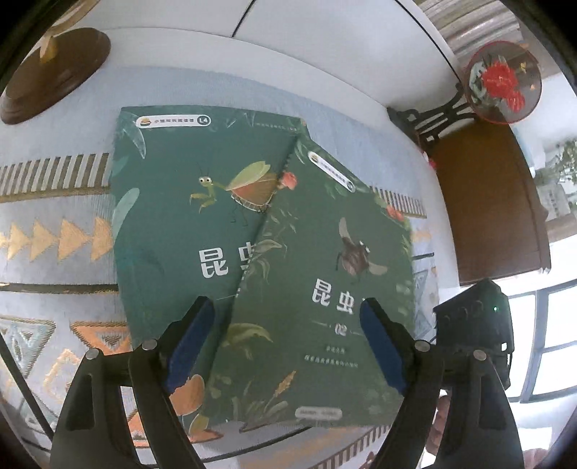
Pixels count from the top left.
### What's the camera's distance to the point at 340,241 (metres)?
0.182

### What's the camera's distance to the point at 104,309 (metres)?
0.095

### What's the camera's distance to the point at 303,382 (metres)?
0.128

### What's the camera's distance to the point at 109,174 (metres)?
0.110

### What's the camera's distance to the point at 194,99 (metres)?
0.153

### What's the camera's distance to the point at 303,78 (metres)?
0.236

